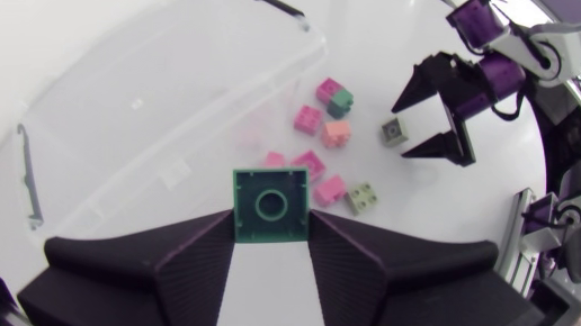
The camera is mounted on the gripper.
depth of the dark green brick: 4 in.
